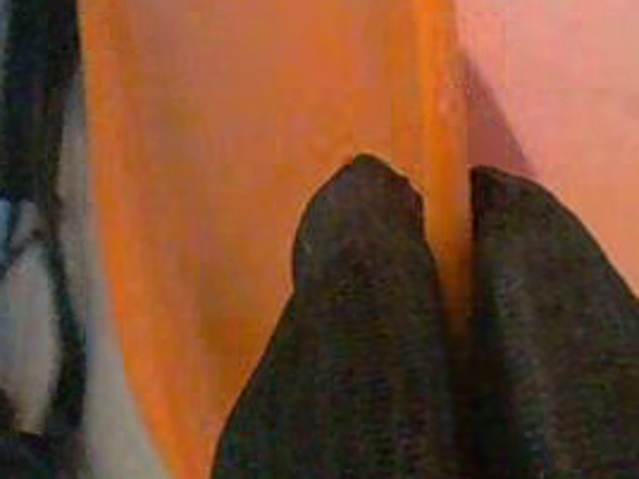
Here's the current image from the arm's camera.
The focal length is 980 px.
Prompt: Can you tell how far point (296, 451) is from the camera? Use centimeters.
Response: Maybe 6.5 centimeters.

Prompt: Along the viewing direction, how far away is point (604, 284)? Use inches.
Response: Estimated at 2.8 inches.

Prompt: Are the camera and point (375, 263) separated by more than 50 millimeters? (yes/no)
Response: yes

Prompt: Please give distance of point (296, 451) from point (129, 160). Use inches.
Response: Close to 8.0 inches.

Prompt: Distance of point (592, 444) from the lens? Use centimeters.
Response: Estimated at 6.2 centimeters.

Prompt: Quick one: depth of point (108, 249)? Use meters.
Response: Point (108, 249) sits about 0.271 meters away.

